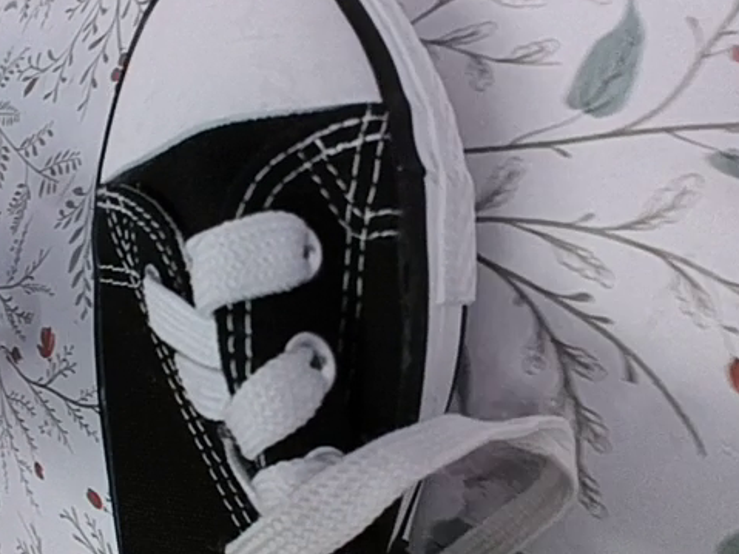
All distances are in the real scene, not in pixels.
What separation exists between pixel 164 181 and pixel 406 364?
0.051 metres

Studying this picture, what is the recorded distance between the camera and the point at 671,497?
0.086 metres

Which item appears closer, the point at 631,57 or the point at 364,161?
the point at 364,161

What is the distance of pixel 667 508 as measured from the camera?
0.086m

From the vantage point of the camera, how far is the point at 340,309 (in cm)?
7.3

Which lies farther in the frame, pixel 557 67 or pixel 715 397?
pixel 557 67

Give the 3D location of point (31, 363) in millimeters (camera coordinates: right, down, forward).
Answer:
(-128, 32, 170)

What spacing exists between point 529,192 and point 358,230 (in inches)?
1.96

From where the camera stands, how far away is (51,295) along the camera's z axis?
6.65 inches

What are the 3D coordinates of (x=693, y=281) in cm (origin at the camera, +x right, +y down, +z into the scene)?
(6.4, 0.0, 9.1)

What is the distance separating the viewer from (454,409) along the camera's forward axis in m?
0.107

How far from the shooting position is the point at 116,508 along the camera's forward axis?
103mm

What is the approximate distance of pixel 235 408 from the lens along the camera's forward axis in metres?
0.069

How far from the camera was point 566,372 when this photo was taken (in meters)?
0.099

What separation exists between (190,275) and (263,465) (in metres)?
0.030

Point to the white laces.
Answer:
[252, 264]

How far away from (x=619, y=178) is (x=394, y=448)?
0.072m
